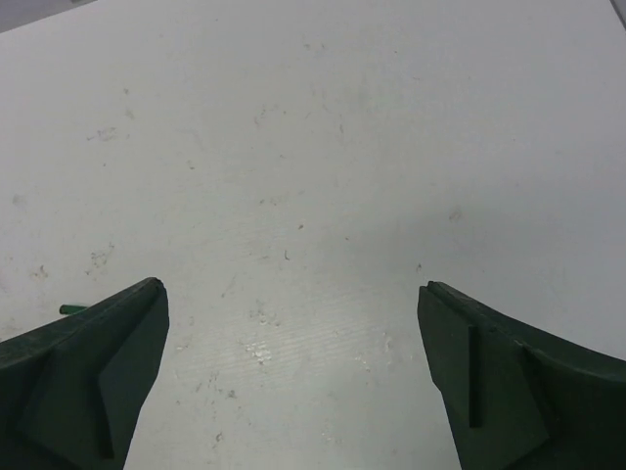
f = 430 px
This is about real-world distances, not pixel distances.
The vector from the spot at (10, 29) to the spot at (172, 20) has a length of 10.3 inches.
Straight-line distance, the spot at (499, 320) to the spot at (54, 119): 21.0 inches.
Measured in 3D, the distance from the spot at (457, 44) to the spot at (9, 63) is 21.4 inches.
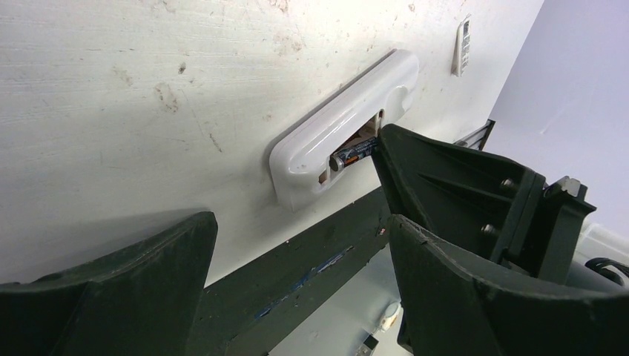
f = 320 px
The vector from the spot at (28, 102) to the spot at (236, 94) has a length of 2.6 inches.
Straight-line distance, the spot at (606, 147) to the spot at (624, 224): 6.0 inches.
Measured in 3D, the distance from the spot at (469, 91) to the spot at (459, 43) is 5.8 inches.
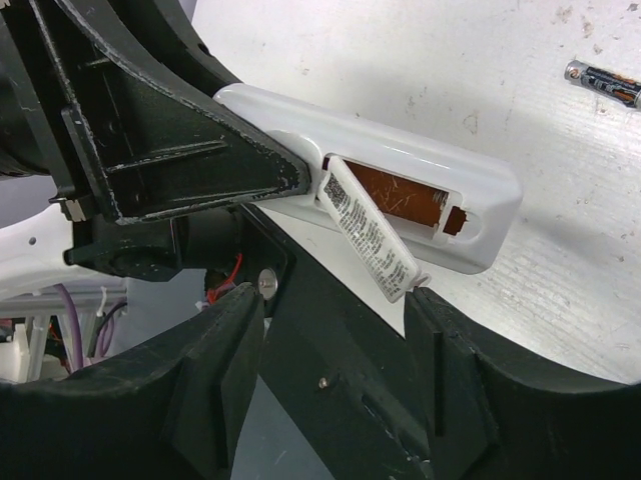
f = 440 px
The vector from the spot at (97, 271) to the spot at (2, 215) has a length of 12.9 inches.
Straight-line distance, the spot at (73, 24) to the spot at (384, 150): 4.9 inches.
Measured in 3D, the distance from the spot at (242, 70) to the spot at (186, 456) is 18.2 inches.
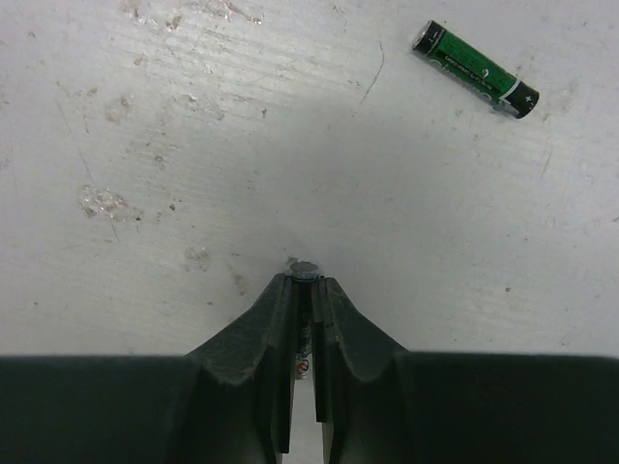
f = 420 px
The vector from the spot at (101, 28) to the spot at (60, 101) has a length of 1.0 inches.
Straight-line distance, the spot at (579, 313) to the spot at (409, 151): 3.7 inches.
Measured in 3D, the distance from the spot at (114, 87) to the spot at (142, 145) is 0.8 inches.
